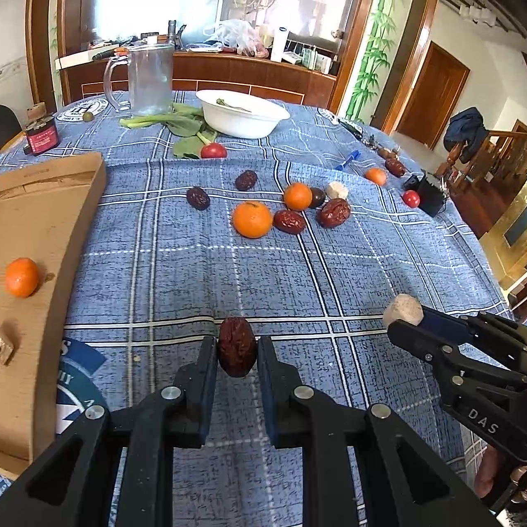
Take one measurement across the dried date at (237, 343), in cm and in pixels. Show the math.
Actual size: about 2.9 cm
Edges: (237, 317), (237, 377)
Size in the image = 377 - 317 = 60 px
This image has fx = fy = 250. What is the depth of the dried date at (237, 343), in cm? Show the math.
Distance from the camera = focal length * actual size / size in the image = 250 * 2.9 / 60 = 12.1 cm
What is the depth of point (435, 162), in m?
2.894
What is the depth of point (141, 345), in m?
0.162
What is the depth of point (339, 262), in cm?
23.2
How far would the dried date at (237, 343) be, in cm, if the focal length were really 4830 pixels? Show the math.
Distance from the camera = focal length * actual size / size in the image = 4830 * 2.9 / 60 = 233.4 cm
